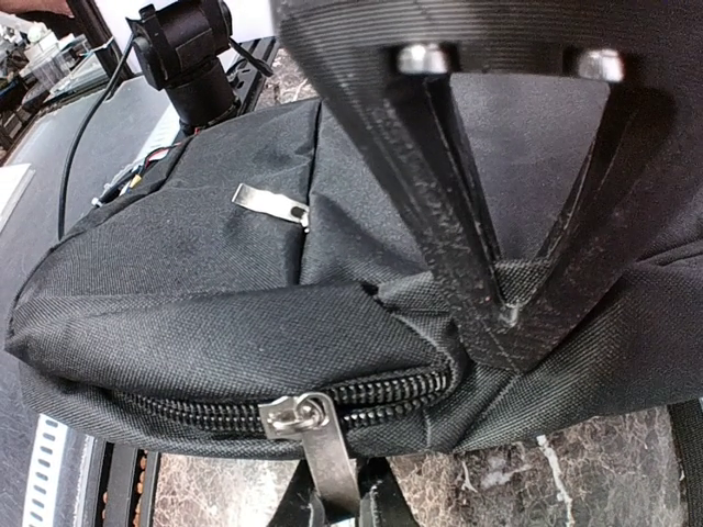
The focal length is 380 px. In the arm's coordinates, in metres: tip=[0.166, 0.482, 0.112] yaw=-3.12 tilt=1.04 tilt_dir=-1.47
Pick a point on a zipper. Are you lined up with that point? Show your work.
Zipper: pixel (363, 402)
Spot straight below the gripper: (342, 455)
Error right in the image ~ 0.009 m
Error up in the image ~ 0.009 m
Image right, in the arm's axes = (cos(yaw), sin(yaw)) = (cos(-3.12), sin(-3.12)) = (-1.000, -0.022)
Image up, in the arm's axes = (-sin(yaw), cos(yaw)) = (0.022, -1.000)
Move = error right * image right + error up * image up = 0.009 * (-1.000, -0.022) + 0.009 * (0.022, -1.000) = (-0.009, -0.009) m
New position = tip + move = (0.166, 0.482) + (-0.009, -0.009) = (0.157, 0.473) m
Length of the move = sqrt((-0.009)**2 + (-0.009)**2) = 0.013 m
Lined up (within 0.02 m)? 0.013 < 0.02, so yes
